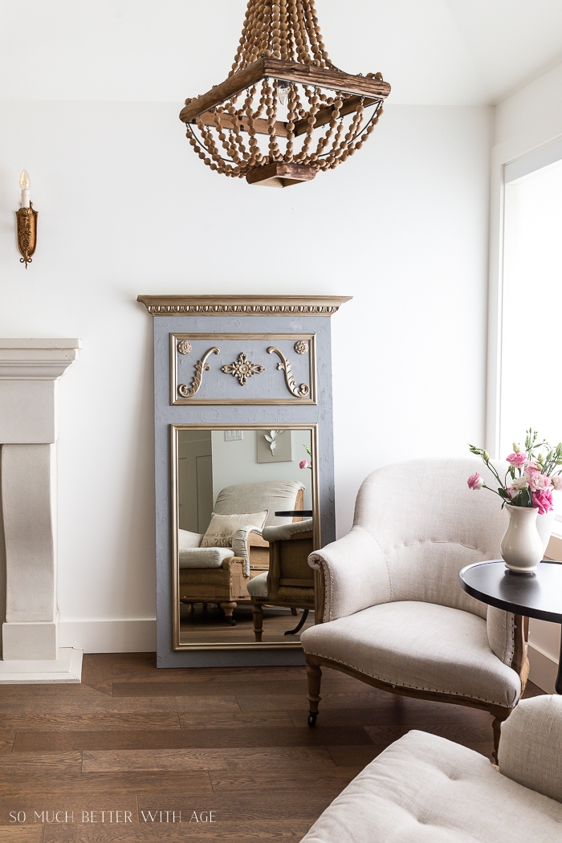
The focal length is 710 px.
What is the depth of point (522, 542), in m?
2.43
